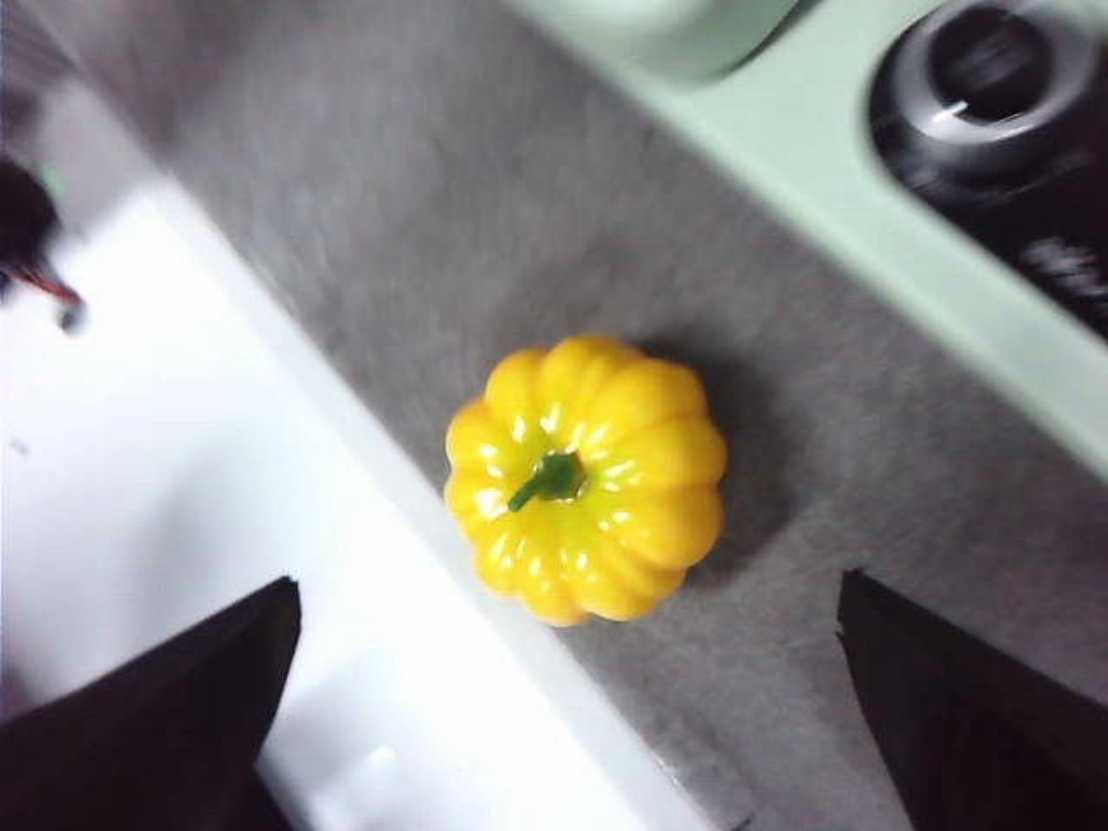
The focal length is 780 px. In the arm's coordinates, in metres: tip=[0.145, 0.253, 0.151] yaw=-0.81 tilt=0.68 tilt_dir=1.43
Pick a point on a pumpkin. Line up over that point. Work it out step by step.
Pumpkin: at (587, 480)
Where the gripper would land: (755, 570)
Error right in the picture ≈ -0.032 m
Error up in the picture ≈ 0.024 m
Picture right, in the arm's axes = (cos(yaw), sin(yaw)) = (cos(-0.81), sin(-0.81)) = (0.689, -0.724)
Picture up, in the arm's axes = (-sin(yaw), cos(yaw)) = (0.724, 0.689)
Move = error right × picture right + error up × picture up = -0.032 × (0.689, -0.724) + 0.024 × (0.724, 0.689) = (-0.005, 0.040) m
Goal = tip + move = (0.145, 0.253) + (-0.005, 0.040) = (0.140, 0.293) m
Length of the move = √((-0.005)² + 0.040²) = 0.040 m
Lined up already (within 0.02 m)? 0.040 ≥ 0.02, so no
